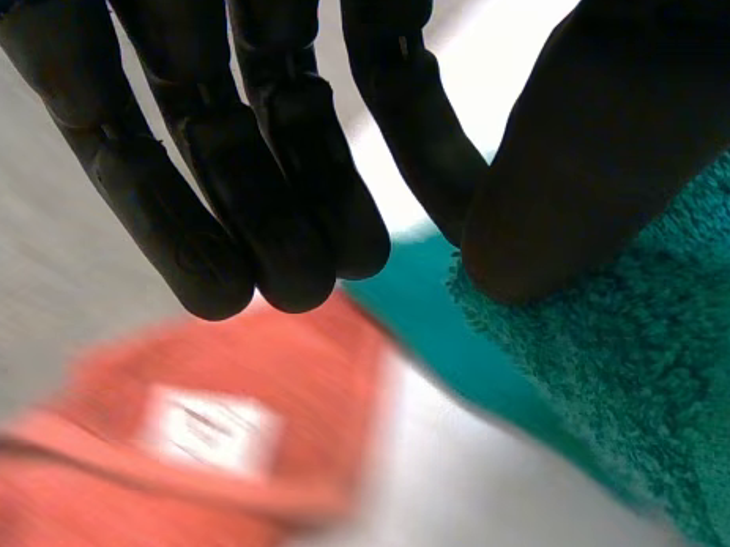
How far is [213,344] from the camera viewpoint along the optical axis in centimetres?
35.1

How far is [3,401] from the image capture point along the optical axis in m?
0.54

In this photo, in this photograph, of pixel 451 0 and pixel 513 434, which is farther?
pixel 451 0

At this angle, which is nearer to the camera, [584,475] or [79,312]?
[584,475]

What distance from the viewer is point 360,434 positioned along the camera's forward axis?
0.28 metres

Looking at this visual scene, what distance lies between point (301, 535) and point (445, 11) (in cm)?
70.6

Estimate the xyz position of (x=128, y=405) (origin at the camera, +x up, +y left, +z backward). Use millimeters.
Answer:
(-67, 120, -309)

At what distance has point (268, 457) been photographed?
272mm

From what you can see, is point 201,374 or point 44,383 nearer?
point 201,374

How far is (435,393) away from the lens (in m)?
0.28

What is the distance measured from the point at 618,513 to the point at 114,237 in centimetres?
52.1

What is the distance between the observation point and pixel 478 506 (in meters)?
0.23

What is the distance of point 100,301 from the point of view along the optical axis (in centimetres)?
58.5

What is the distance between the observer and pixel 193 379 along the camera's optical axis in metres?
0.32

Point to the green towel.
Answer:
(708, 360)

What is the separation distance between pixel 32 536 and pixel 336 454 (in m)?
0.13

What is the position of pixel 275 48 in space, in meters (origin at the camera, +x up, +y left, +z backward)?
(0.047, 0.019, -0.133)

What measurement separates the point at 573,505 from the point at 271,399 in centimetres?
15.2
